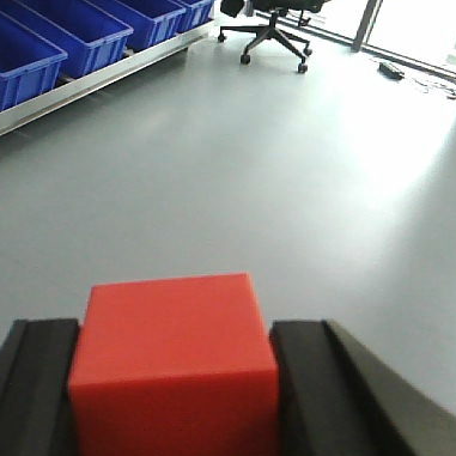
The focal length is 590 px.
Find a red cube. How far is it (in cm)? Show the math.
Position in the image: (174, 382)
Opposite edges: (70, 393), (277, 390)
Size in pixels = sqrt((277 - 70)**2 + (393 - 390)**2) = 207 px
Real size ~ 3.2 cm
Depth = focal length * real size / size in pixels = 590 * 3.2 / 207 = 9.1 cm
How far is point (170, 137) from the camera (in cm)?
255.9
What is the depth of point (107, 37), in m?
2.353
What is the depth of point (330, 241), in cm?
208.0
